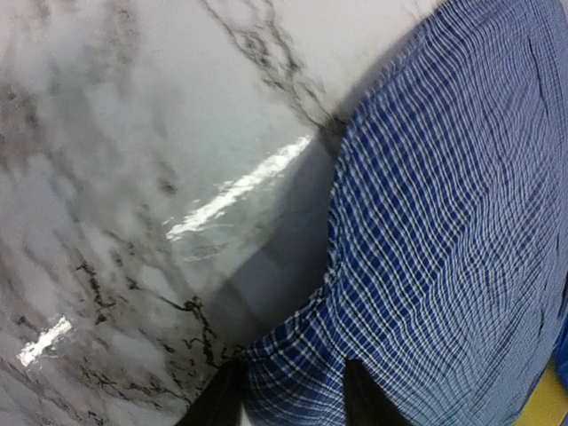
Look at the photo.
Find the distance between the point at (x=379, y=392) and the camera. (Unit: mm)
Depth: 68 mm.
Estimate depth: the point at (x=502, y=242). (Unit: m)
I'd estimate 0.164 m.
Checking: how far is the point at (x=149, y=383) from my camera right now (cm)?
I'd say 8.2 cm.
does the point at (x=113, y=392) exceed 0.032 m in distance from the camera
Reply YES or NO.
YES.
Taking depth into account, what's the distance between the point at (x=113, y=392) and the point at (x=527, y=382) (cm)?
Approximately 61.1 cm.
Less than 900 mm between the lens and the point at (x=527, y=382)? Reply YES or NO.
YES.
